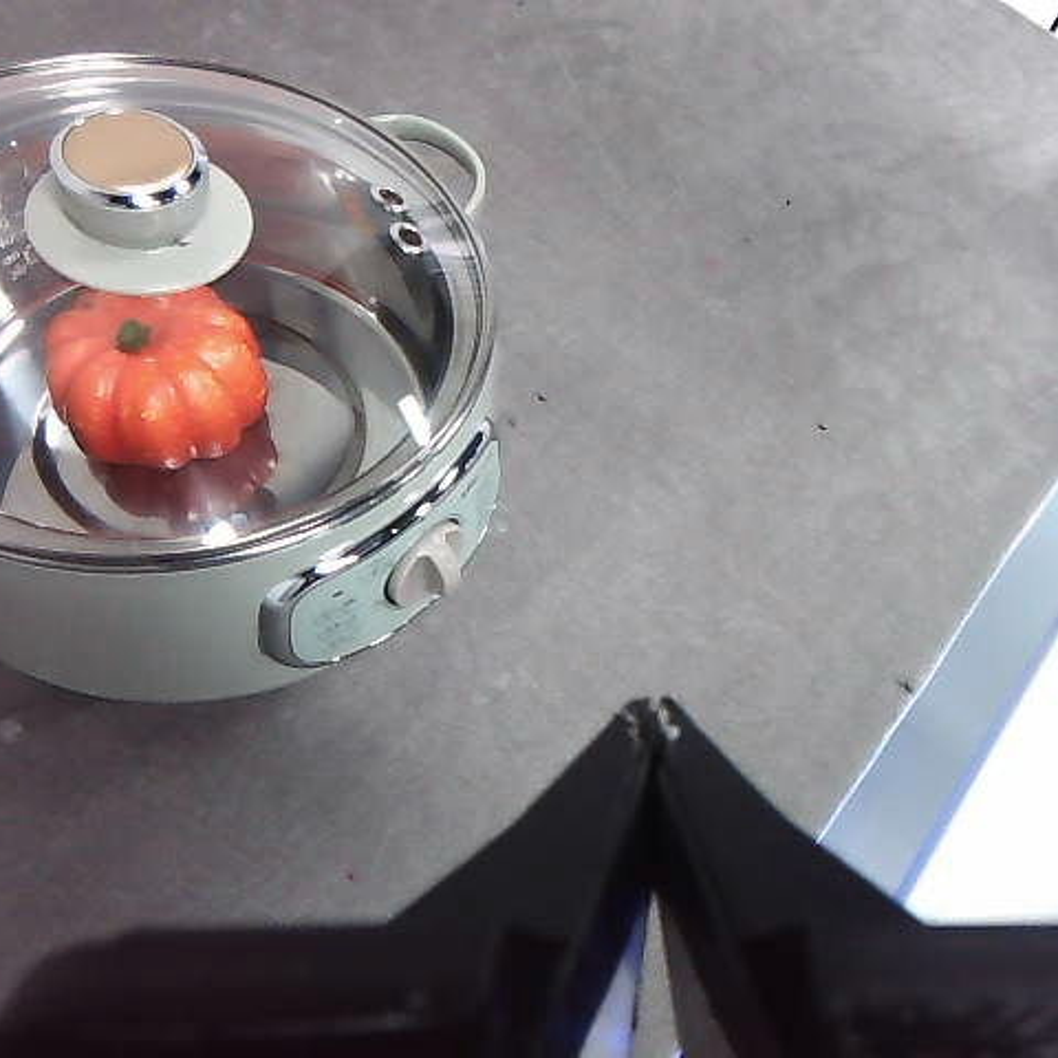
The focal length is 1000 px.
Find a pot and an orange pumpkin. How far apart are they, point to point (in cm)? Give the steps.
Pot: at (62, 640), depth ≈ 36.9 cm
Orange pumpkin: at (157, 375), depth ≈ 38.2 cm
Gap in the image plane ≈ 10.3 cm
Depth gap = 38.2 − 36.9 = 1.3 cm
Straight-line distance = √(gap in the image plane² + depth gap²) = √(10.3² + 1.3²) = 10.4 cm
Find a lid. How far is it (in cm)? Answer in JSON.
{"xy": [373, 289], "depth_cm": 46.5}
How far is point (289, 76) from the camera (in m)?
0.637
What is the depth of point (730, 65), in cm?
73.5
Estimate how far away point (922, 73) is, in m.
0.775
